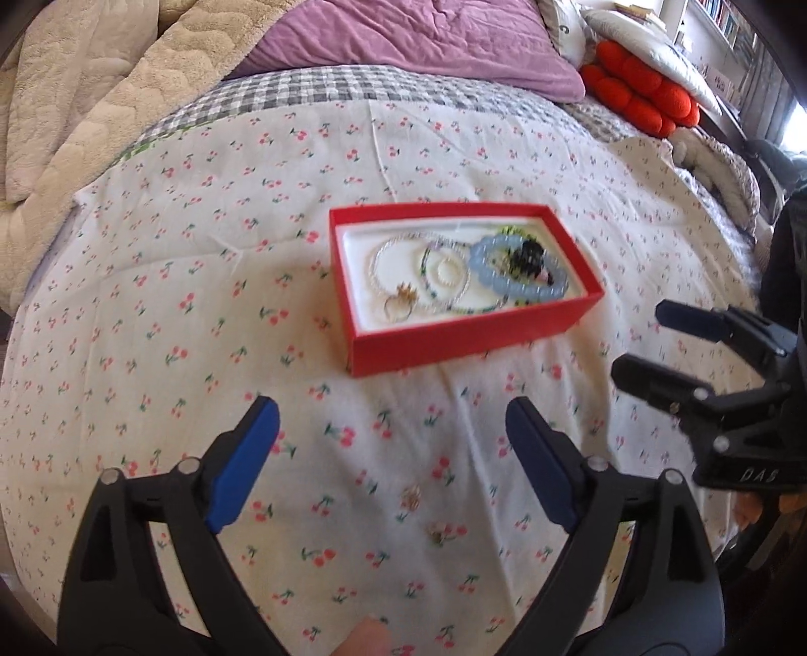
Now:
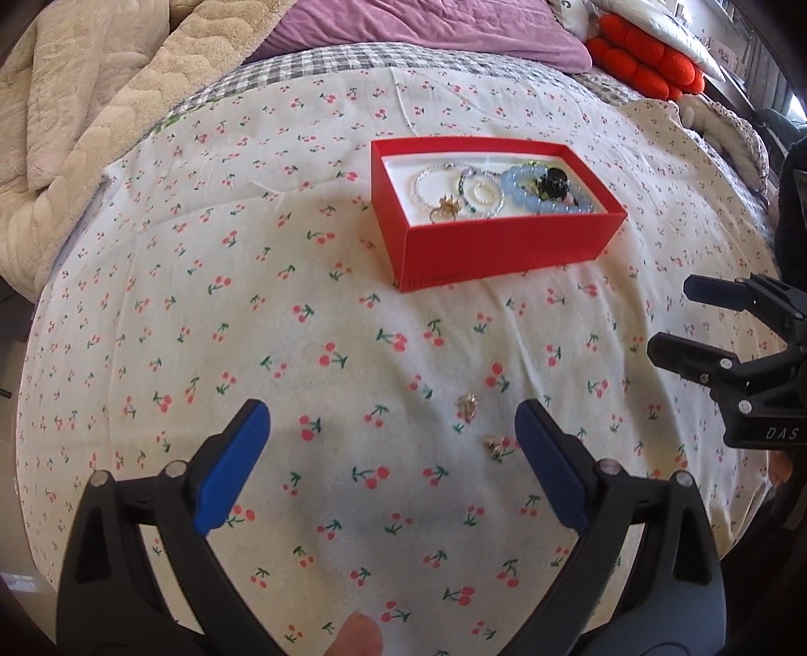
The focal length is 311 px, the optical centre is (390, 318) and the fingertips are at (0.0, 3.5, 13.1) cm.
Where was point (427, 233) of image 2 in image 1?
[374, 341]
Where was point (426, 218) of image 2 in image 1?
[380, 307]
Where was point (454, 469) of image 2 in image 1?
[396, 552]
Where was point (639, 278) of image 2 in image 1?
[609, 356]
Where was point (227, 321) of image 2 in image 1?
[184, 397]
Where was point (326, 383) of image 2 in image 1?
[277, 471]
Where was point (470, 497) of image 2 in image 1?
[410, 576]
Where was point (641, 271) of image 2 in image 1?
[612, 347]
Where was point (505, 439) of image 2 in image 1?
[447, 525]
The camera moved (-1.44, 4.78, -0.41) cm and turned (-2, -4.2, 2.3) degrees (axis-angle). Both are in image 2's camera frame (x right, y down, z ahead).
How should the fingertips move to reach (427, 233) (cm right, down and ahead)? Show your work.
Same point in image 1: (374, 341)
Lens distortion: small
Corrected for the turn = (374, 341) rotated by (2, 4.2, -2.3) degrees = (398, 330)
Disparity in y = 330 - 233 = 97 px
Pixels from centre = 330 - 318 = 12 px
Depth = (focal length * move down - pixels from centre * move ahead) / disparity = (311 * 4.78 - 12 * (-0.41)) / 97 = (1486.58 - (-4.92)) / 97 = 1491.5 / 97 = 15.4 cm
Right of the camera = (x - centre x) * depth / focal length = (427 - 390) * 15.4 / 311 = 1.8 cm
Down from the camera = (y - centre y) * depth / focal length = (233 - 318) * 15.4 / 311 = -4.2 cm
From the fingertips = (right, down, depth) - fingertips = (1.8, -4.2, 15.4) - (0.0, 3.5, 13.1) = (1.8, -7.7, 2.3) cm
Between the fingers? no
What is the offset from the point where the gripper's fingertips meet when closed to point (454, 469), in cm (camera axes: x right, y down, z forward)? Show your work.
Same point in image 1: (396, 552)
Lens distortion: too large to triangulate
Estimated depth: about 14.5 cm
Right of the camera: about 3.3 cm
Down from the camera: about 7.8 cm
From the fingertips = (right, down, depth) - fingertips = (3.3, 7.8, 14.5) - (0.0, 3.5, 13.1) = (3.3, 4.3, 1.4) cm
Between the fingers? no
